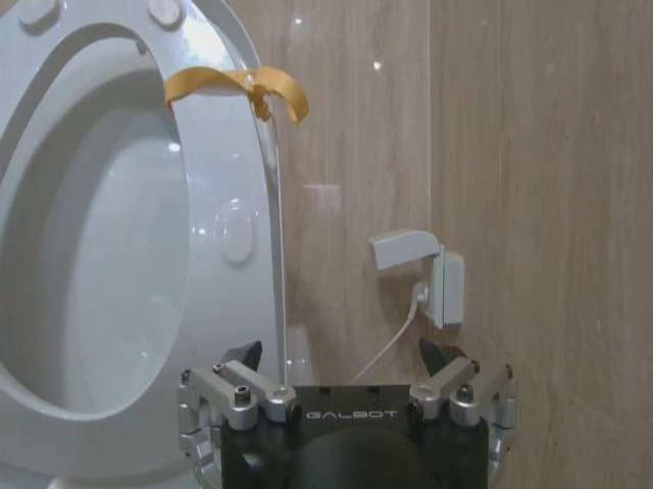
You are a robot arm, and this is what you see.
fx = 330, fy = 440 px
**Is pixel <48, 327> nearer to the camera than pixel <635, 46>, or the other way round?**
pixel <635, 46>

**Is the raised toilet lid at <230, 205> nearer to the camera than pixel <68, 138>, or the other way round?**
the raised toilet lid at <230, 205>

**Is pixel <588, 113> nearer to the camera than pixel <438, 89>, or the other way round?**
pixel <588, 113>

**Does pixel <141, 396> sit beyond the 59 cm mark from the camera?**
no

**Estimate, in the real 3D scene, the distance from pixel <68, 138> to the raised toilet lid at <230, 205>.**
about 22.1 cm

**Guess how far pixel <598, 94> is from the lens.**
about 29.9 cm

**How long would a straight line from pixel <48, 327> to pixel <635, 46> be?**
about 59.4 cm

